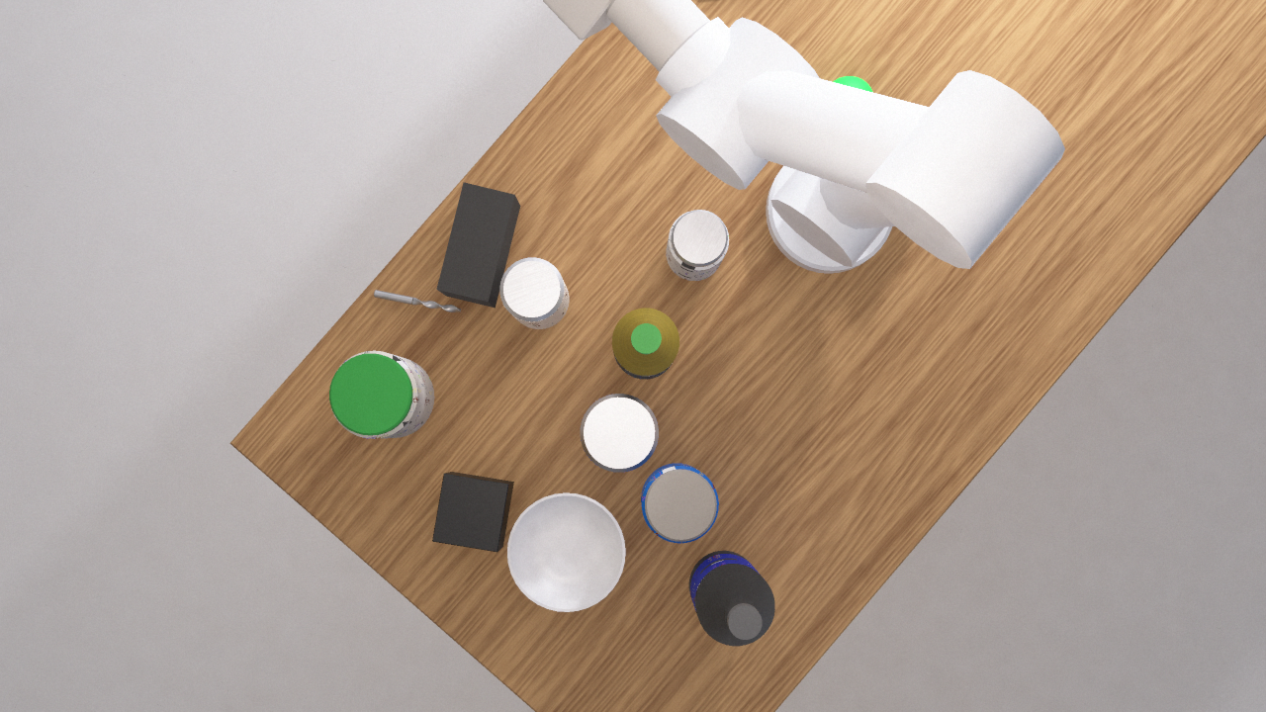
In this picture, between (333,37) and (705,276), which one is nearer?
(705,276)

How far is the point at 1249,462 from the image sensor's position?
2.194m

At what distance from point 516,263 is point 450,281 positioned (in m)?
0.085

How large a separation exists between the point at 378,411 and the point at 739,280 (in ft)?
1.400

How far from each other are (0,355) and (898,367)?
4.633ft

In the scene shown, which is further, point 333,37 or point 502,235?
point 333,37

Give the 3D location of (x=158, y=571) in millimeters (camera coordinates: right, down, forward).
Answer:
(-725, 329, 2186)

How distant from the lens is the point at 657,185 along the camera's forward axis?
1588mm

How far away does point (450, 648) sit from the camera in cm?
218.0

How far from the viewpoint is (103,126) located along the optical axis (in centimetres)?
222.0

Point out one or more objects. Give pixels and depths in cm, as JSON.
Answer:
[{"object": "block", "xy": [479, 244], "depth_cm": 150.6}, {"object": "bowl", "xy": [566, 552], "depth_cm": 156.4}]

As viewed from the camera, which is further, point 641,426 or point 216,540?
point 216,540

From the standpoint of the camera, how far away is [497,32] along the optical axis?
2.227 m

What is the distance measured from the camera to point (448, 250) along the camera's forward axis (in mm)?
1505

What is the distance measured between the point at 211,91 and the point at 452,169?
395mm

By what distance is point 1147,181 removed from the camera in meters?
1.588

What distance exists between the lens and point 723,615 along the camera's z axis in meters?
1.322

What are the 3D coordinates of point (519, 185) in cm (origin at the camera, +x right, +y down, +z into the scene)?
(-12.6, -18.9, 158.8)
